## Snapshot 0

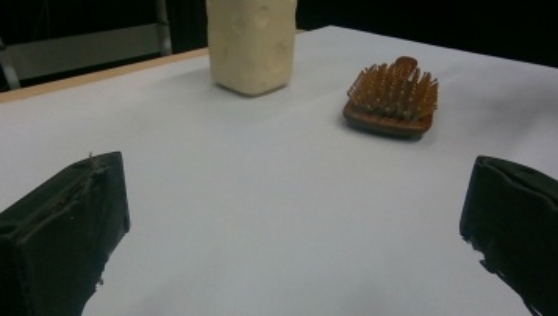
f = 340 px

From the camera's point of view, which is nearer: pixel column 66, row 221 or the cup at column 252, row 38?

Of pixel column 66, row 221 and the cup at column 252, row 38, the camera is closer to pixel column 66, row 221.

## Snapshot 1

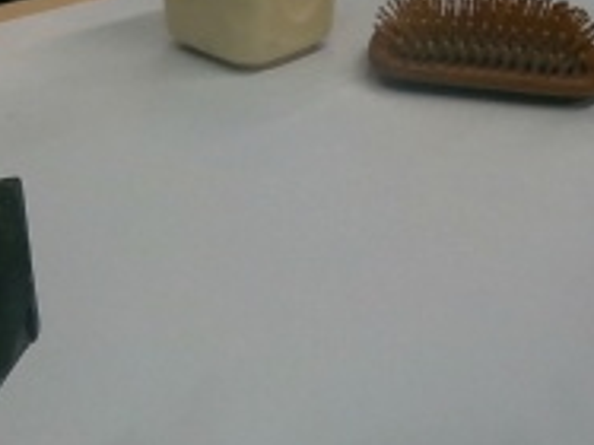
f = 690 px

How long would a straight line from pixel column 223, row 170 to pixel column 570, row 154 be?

The estimated distance from pixel column 570, row 154 to pixel column 223, row 170 is 6.3 in.

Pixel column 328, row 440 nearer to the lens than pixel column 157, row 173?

Yes.

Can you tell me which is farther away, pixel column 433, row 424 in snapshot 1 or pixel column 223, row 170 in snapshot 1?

Of pixel column 433, row 424 in snapshot 1 and pixel column 223, row 170 in snapshot 1, the one farther from the camera is pixel column 223, row 170 in snapshot 1.

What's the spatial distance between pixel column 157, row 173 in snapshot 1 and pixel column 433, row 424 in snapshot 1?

The Euclidean distance from pixel column 157, row 173 in snapshot 1 to pixel column 433, row 424 in snapshot 1 measures 6.4 in.

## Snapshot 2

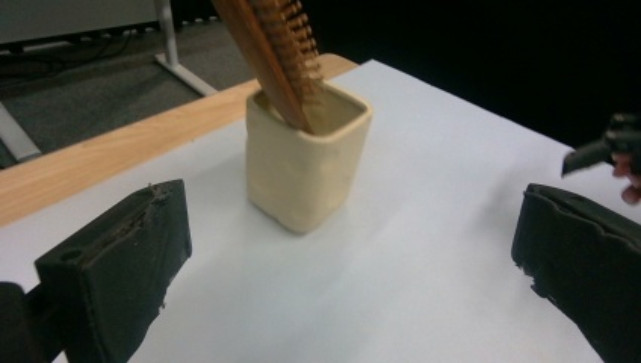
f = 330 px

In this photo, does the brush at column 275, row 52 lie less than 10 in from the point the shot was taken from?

Yes.

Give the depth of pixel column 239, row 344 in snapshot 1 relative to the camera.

Measured from the camera, pixel column 239, row 344 in snapshot 1 is 8.4 in away.

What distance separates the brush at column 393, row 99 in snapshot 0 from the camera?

The brush at column 393, row 99 in snapshot 0 sits 13.0 in from the camera.

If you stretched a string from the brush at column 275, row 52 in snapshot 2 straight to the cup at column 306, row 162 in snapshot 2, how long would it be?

Taking depth into account, the brush at column 275, row 52 in snapshot 2 and the cup at column 306, row 162 in snapshot 2 are 3.1 in apart.

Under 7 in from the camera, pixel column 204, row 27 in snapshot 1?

No.

